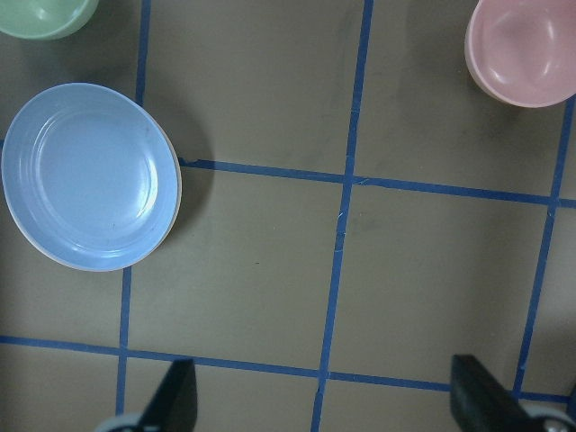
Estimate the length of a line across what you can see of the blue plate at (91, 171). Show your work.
Actual span ≈ 20.3 cm
Edge pixels: (91, 85), (91, 270)
Span in pixels = 270 − 85 = 185 px
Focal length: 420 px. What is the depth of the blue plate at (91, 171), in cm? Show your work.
Depth = focal length × actual span / span in pixels = 420 × 20.3 / 185 = 46.1 cm
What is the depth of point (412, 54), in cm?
46.6
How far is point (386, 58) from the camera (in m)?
0.467
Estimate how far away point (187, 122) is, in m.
0.479
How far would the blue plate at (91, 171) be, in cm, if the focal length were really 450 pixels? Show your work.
Depth = focal length × actual span / span in pixels = 450 × 20.3 / 185 = 49.4 cm
